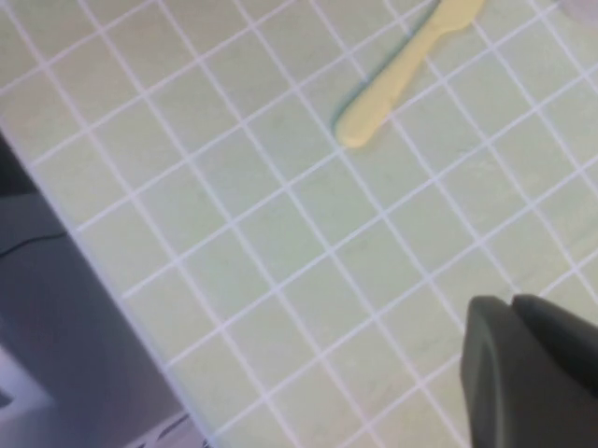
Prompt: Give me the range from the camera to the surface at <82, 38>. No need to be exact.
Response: Approximately 35 cm.

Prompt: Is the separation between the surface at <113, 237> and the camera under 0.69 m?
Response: Yes.

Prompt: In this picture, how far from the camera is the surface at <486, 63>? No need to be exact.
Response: Approximately 36 cm.

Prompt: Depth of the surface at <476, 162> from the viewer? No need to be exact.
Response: Approximately 35 cm.

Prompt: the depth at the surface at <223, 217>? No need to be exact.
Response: Approximately 34 cm.

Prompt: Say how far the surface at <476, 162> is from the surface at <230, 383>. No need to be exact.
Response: Approximately 20 cm.

